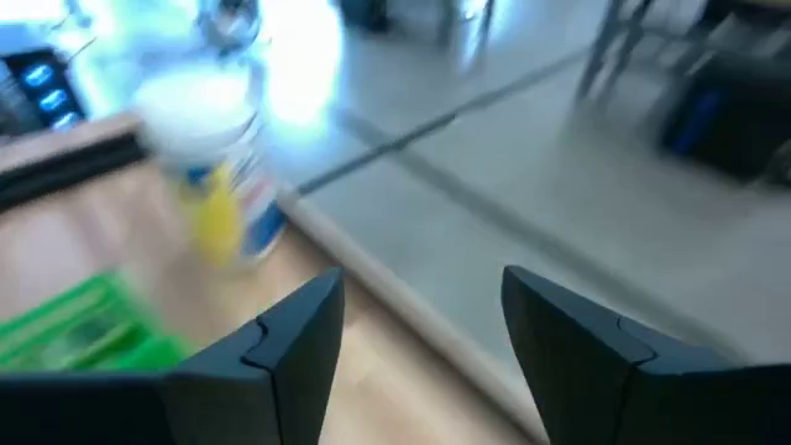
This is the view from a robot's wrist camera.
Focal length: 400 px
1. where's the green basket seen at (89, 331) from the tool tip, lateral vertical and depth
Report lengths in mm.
left by 289 mm, down by 169 mm, forward by 211 mm
